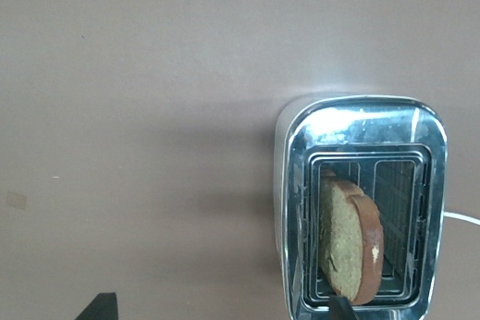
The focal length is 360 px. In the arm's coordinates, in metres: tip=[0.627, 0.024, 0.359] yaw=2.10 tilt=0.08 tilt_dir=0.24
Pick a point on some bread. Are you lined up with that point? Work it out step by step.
Bread: pixel (351, 231)
Where the gripper would land: (245, 166)
Gap right in the image ≈ 0.097 m
Gap up in the image ≈ -0.021 m
Image right, in the arm's axes = (cos(yaw), sin(yaw)) = (cos(2.10), sin(2.10)) = (-0.505, 0.863)
Image up, in the arm's axes = (-sin(yaw), cos(yaw)) = (-0.863, -0.505)
Move = gap right × image right + gap up × image up = 0.097 × (-0.505, 0.863) + (-0.021) × (-0.863, -0.505) = (-0.031, 0.094) m
Target = tip + move = (0.627, 0.024) + (-0.031, 0.094) = (0.596, 0.118) m
Distance to move = √((-0.031)² + 0.094²) = 0.099 m
Lined up (within 0.02 m)? 0.099 ≥ 0.02, so no
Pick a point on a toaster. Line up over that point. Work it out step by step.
Toaster: pixel (382, 143)
Where the gripper would land: (245, 166)
Gap right in the image ≈ 0.129 m
Gap up in the image ≈ 0.053 m
Image right, in the arm's axes = (cos(yaw), sin(yaw)) = (cos(2.10), sin(2.10)) = (-0.505, 0.863)
Image up, in the arm's axes = (-sin(yaw), cos(yaw)) = (-0.863, -0.505)
Move = gap right × image right + gap up × image up = 0.129 × (-0.505, 0.863) + 0.053 × (-0.863, -0.505) = (-0.111, 0.085) m
Target = tip + move = (0.627, 0.024) + (-0.111, 0.085) = (0.516, 0.109) m
Distance to move = √((-0.111)² + 0.085²) = 0.140 m
Lined up to begin with (within 0.02 m)? 0.140 ≥ 0.02, so no
